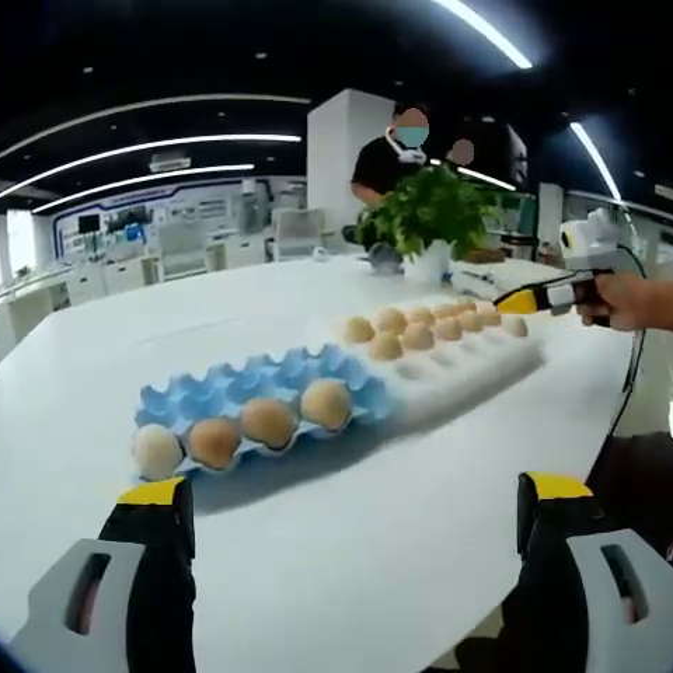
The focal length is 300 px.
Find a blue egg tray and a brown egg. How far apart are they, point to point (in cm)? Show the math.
Blue egg tray: pixel (189, 400), depth ≈ 25.1 cm
Brown egg: pixel (267, 419), depth ≈ 21.0 cm
Gap in the image plane ≈ 9.1 cm
Depth gap = 25.1 - 21.0 = 4.1 cm
Straight-line distance = √(gap in the image plane² + depth gap²) = √(9.1² + 4.1²) = 10.0 cm
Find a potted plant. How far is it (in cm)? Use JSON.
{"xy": [432, 216], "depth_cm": 67.7}
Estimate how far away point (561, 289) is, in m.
0.258
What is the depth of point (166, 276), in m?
2.220
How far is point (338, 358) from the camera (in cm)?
34.1
